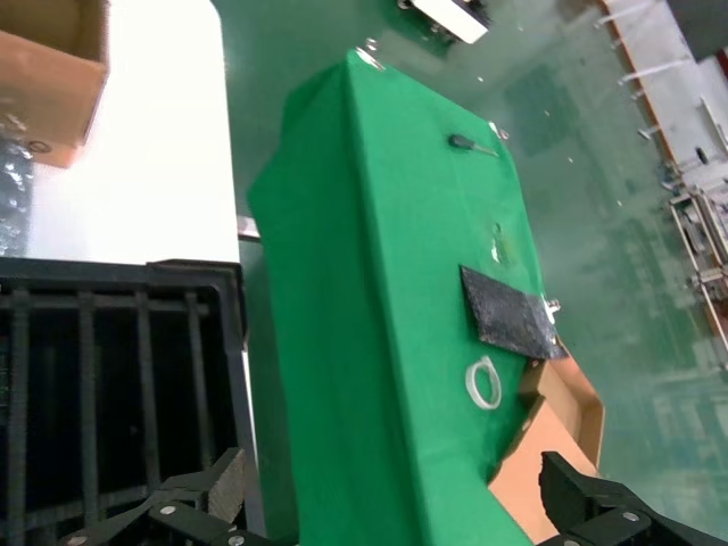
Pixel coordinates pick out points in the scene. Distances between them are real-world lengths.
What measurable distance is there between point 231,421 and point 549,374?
2.608ft

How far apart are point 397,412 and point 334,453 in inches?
6.74

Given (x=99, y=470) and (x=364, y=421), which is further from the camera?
(x=364, y=421)

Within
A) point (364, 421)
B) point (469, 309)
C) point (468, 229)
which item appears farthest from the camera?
point (468, 229)

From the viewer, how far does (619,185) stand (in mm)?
4974

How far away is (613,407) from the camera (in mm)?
3267

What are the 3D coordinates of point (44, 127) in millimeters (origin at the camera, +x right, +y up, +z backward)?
(-295, 136, -404)

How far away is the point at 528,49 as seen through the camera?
4.280 meters

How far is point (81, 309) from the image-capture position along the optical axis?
1.057 feet

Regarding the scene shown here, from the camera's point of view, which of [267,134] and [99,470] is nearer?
[99,470]

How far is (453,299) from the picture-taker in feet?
2.895

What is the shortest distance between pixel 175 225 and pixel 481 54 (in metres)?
3.573

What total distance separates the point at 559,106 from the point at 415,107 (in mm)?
4037

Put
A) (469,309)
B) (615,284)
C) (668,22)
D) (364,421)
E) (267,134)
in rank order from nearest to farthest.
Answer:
1. (364,421)
2. (469,309)
3. (267,134)
4. (615,284)
5. (668,22)

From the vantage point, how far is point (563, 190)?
3.825 meters

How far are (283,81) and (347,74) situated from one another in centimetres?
109.2

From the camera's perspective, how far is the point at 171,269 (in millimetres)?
347

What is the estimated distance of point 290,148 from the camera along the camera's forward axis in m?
0.995

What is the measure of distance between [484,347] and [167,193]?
64.5 centimetres

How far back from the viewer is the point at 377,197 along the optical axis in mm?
828

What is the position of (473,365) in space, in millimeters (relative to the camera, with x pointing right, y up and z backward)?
(204, -171, -848)

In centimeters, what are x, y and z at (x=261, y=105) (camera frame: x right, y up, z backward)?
(-41.2, 66.9, -173.7)

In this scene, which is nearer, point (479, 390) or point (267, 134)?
point (479, 390)
